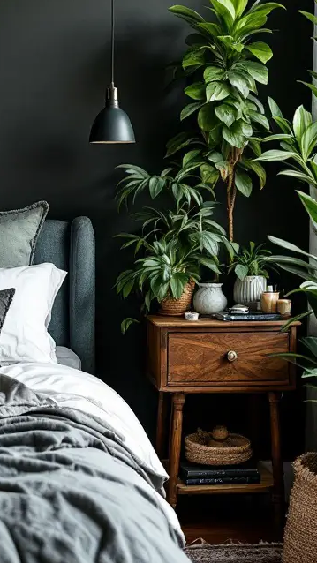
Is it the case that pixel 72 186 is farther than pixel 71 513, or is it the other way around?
pixel 72 186

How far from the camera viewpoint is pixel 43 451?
178 centimetres

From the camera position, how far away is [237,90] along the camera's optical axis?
10.6 feet

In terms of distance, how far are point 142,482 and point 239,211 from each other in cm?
208

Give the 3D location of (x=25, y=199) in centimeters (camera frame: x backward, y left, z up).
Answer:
(-365, 60, 37)

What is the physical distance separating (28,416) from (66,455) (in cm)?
26

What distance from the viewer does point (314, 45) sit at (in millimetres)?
3541

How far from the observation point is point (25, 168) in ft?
11.9

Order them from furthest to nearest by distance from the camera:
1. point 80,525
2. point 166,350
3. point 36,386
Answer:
point 166,350 > point 36,386 > point 80,525

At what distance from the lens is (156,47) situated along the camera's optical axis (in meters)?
3.65

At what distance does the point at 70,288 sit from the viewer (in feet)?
11.4

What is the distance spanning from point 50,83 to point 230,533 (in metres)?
2.06

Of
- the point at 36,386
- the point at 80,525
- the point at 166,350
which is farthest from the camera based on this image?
the point at 166,350

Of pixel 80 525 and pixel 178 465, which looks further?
pixel 178 465

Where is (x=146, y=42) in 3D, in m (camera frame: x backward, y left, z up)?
(-3.64, 0.06, 1.07)

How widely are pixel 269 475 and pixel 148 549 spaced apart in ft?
6.89

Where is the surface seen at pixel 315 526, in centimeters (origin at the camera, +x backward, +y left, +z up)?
(-271, -51, -80)

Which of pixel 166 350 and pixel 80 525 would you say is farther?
pixel 166 350

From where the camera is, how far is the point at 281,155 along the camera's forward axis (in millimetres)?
3028

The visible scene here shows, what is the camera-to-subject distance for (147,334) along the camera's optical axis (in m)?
3.70

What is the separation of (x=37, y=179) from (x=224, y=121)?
929mm

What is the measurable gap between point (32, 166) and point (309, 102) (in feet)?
4.28

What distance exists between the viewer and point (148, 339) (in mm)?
3603
